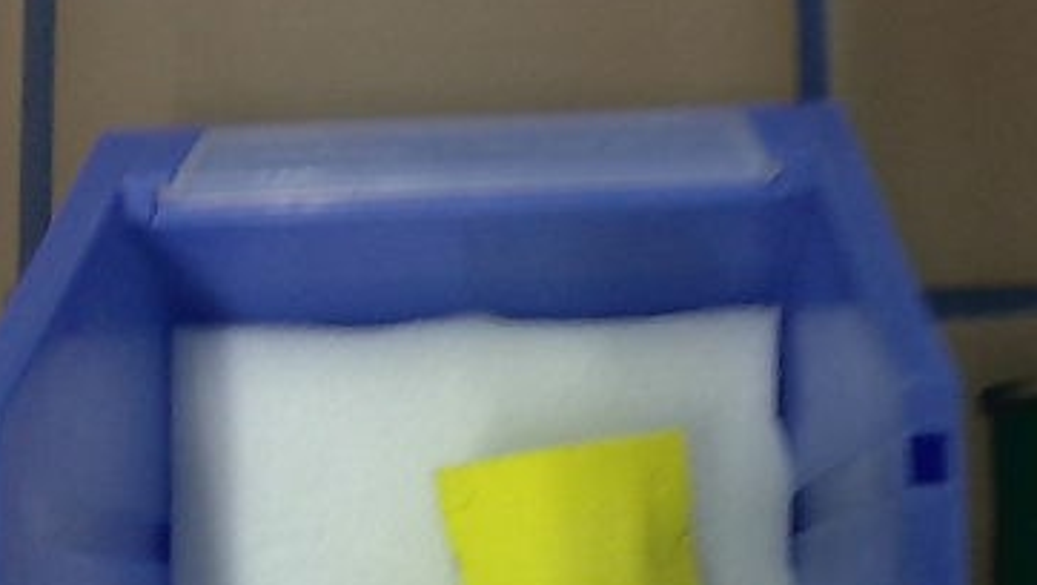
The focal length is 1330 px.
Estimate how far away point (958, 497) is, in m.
0.265
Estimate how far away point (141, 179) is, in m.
0.339
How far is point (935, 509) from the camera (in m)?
0.265
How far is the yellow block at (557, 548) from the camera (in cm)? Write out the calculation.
Actual size ≈ 5.5 cm
Endpoints: (460, 562), (693, 529)
Size in pixels = √((693 − 460)² + (562 − 529)²) = 235 px
Distance from the camera = focal length × actual size ÷ size in pixels = 1330 × 5.5 ÷ 235 = 31.1 cm
